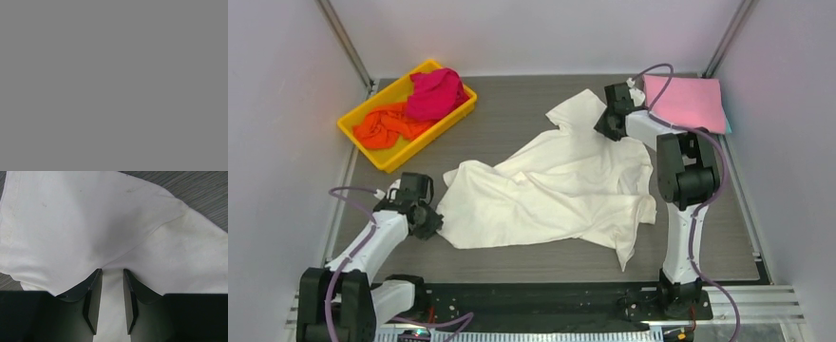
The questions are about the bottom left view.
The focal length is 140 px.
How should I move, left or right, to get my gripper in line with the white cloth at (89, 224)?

Left.

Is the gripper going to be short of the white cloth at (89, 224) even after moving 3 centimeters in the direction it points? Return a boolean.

True

